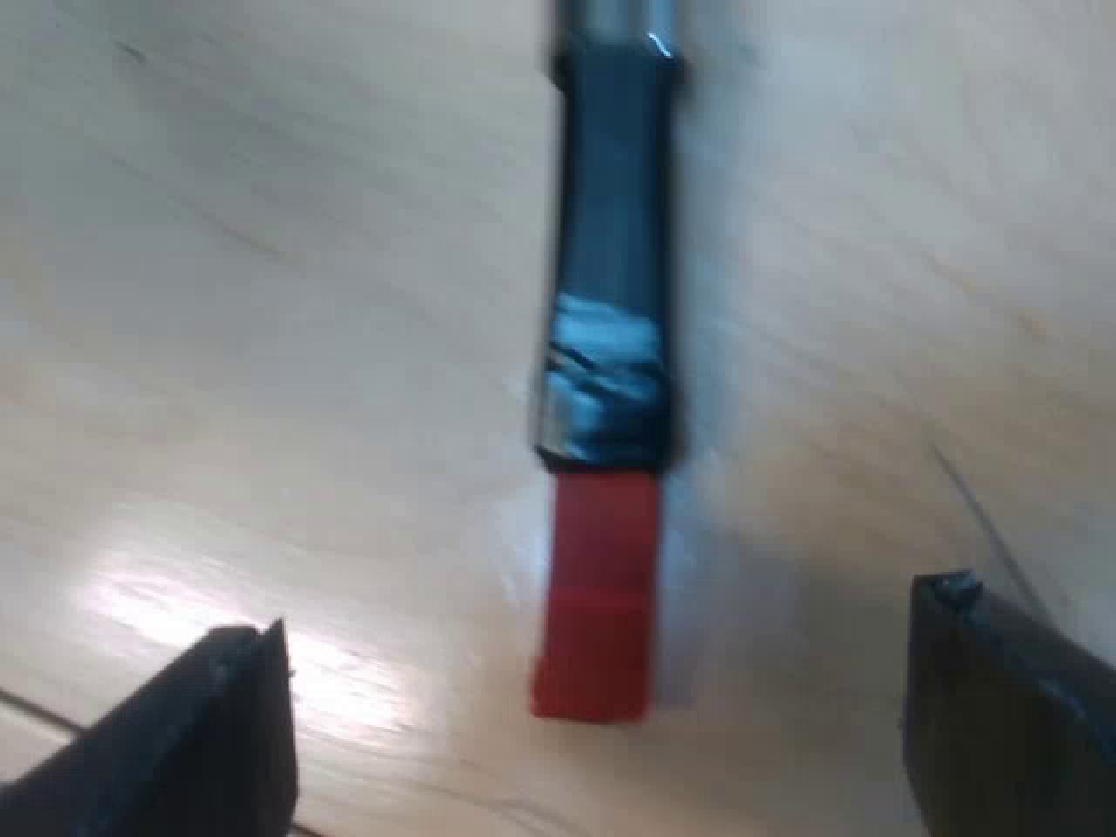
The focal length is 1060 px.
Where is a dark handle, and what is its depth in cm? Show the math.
Location: (611, 262)
Endpoints: (602, 467), (610, 43)
Size in the image = sqrt((610 - 602)**2 + (467 - 43)**2) = 424 px
Real size ~ 7.2 cm
Distance = focal length * real size / size in the image = 1060 * 7.2 / 424 = 18.0 cm
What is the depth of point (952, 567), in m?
0.207
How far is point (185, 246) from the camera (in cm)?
22.2
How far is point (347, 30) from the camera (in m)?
0.220
